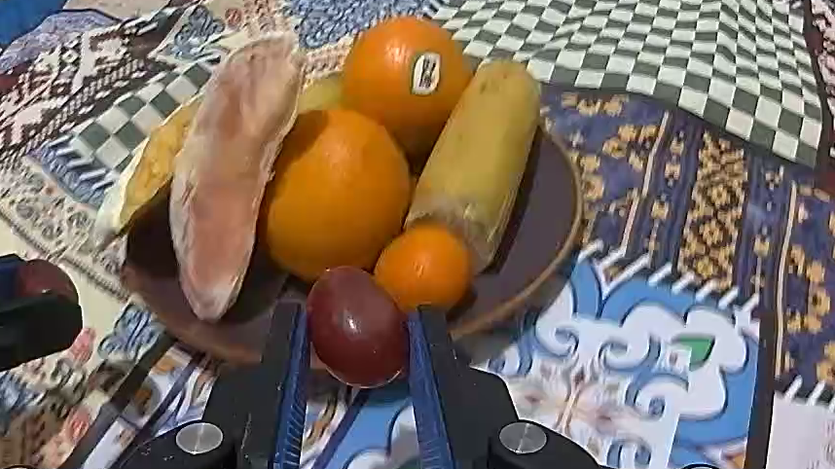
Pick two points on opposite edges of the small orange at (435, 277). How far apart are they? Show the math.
True size ≈ 3.0 cm
Opposite edges: (395, 237), (460, 302)
Size in pixels = √((460 − 395)² + (302 − 237)²) = 92 px
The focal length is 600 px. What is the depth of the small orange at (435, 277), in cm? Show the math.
Distance = focal length × true size ÷ size in pixels = 600 × 3.0 ÷ 92 = 19.6 cm
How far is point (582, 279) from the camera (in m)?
0.211
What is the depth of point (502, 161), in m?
0.223
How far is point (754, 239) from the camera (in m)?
0.213
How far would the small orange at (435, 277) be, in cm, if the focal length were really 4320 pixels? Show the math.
Distance = focal length × true size ÷ size in pixels = 4320 × 3.0 ÷ 92 = 140.9 cm
